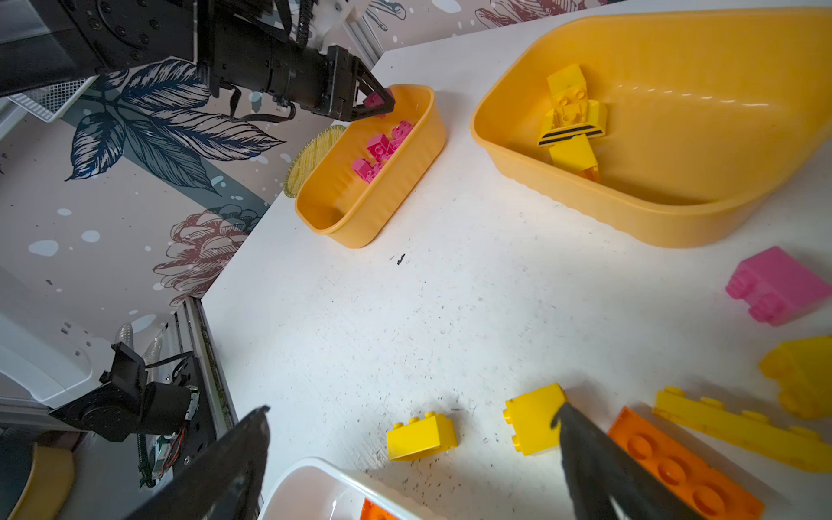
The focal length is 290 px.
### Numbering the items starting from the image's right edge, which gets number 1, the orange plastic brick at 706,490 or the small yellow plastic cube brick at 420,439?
The orange plastic brick.

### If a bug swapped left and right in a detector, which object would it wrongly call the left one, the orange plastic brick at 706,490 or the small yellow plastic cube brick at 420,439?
The orange plastic brick.

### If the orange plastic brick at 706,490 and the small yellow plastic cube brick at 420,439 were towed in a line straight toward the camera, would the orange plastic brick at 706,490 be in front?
Yes.

